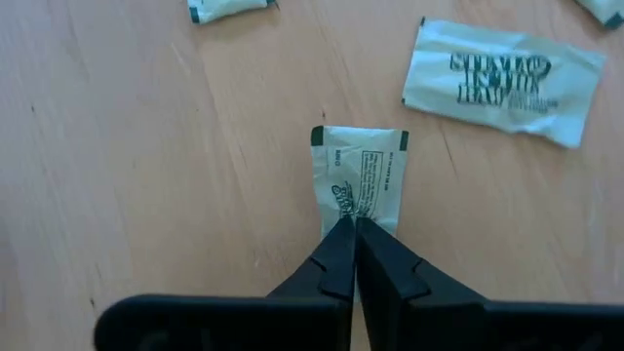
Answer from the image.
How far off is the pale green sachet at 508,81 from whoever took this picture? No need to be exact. About 4 inches
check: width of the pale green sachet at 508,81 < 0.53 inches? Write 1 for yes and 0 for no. 0
